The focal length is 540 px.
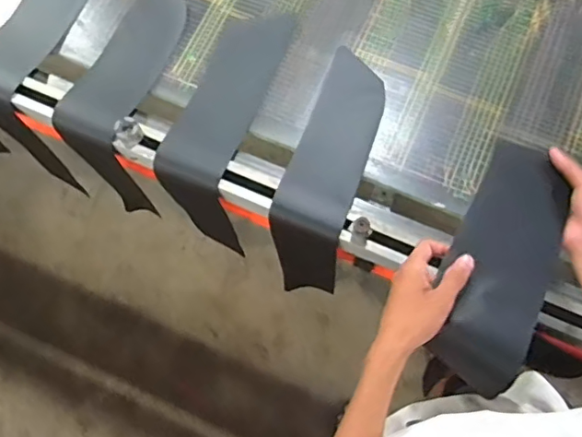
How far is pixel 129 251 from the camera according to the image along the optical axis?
160.2cm

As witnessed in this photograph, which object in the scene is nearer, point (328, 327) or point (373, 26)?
point (373, 26)

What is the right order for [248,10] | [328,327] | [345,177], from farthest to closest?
1. [328,327]
2. [248,10]
3. [345,177]

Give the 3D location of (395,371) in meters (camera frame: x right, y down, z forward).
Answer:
(0.103, 0.150, 0.532)

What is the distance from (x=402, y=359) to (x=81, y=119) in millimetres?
648

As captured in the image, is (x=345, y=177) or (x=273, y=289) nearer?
(x=345, y=177)

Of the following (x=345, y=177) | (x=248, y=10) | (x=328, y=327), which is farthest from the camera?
(x=328, y=327)

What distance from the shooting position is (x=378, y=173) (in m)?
0.882

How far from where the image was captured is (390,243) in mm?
814

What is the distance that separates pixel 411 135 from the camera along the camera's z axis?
89.7 cm

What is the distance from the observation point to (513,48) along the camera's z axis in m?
0.948

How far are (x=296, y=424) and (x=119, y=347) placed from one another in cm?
56.8

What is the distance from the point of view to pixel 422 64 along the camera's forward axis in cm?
92.8

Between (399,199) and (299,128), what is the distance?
0.203 meters

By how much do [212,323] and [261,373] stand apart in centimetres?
20.2

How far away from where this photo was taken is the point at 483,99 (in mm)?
915

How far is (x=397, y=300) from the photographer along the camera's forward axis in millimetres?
571

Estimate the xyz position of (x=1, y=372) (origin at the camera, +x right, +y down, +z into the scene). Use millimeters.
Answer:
(-798, 425, 1497)

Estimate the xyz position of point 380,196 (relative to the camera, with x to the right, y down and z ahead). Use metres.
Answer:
(0.152, -0.037, 0.912)

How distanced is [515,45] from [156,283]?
3.737 ft

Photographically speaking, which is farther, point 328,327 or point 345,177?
point 328,327

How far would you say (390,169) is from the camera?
881mm

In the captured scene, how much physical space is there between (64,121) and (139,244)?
2.496 ft
